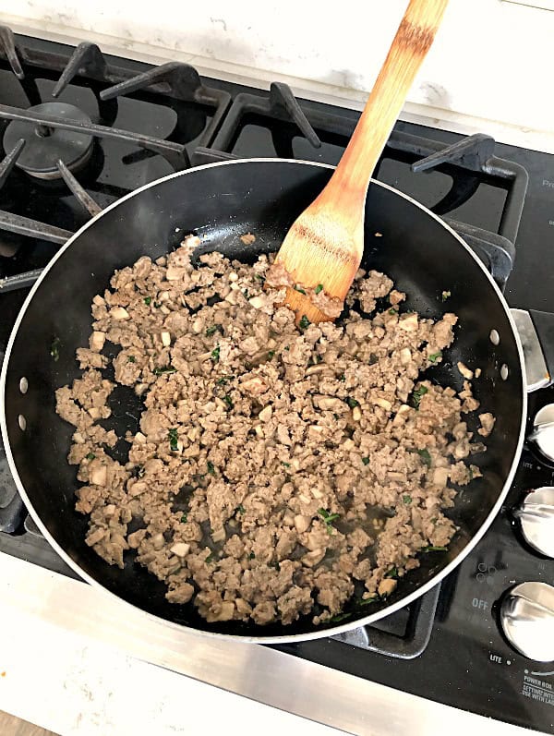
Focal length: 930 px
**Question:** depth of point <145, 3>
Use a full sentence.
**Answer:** The camera is separated from point <145, 3> by 66.2 cm.

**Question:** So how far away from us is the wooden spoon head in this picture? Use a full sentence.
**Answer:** The depth of the wooden spoon head is 61.9 cm.

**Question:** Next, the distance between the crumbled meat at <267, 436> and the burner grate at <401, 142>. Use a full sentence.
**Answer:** The distance from the crumbled meat at <267, 436> to the burner grate at <401, 142> is 22.4 cm.

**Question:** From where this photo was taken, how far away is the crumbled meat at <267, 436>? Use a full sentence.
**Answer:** The crumbled meat at <267, 436> appears at a camera distance of 60.3 cm.

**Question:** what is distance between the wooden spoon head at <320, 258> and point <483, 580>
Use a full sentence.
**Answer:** The wooden spoon head at <320, 258> and point <483, 580> sit about 23.0 cm from each other.

